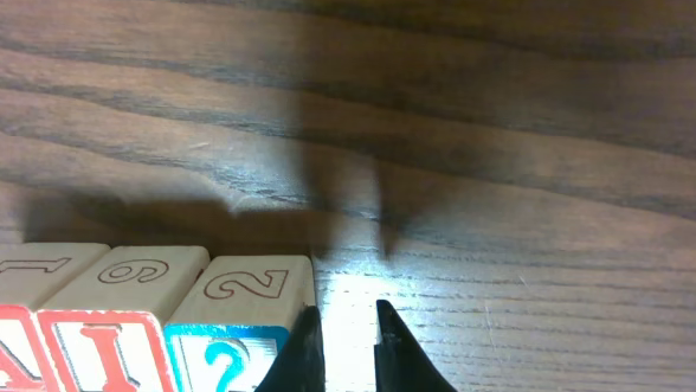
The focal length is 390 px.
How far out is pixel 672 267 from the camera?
0.10 metres

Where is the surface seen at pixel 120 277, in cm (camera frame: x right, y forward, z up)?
(-5.8, 9.5, -2.1)

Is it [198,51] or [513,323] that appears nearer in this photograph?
[198,51]

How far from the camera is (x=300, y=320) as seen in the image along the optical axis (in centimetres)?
8.4

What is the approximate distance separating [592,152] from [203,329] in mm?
101

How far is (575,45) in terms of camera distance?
0.286ft

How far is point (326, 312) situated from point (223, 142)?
58 millimetres

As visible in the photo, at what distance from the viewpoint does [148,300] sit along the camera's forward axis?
0.285ft

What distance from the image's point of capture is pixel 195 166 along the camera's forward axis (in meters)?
0.10

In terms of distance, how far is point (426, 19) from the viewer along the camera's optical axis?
0.09 m

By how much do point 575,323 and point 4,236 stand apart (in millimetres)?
173

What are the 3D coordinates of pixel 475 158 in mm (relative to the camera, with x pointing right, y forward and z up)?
(32, 97, 9)

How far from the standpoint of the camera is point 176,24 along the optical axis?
89 mm

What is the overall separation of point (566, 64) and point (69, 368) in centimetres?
13.8

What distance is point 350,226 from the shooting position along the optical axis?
106 mm

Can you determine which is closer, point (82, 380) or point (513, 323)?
point (82, 380)

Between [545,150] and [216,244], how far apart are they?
9.1 centimetres

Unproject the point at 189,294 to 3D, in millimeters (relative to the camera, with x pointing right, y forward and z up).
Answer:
(-39, 93, -24)

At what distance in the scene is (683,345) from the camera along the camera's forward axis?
114 millimetres

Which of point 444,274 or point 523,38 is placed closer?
point 523,38

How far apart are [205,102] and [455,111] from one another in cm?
6.2
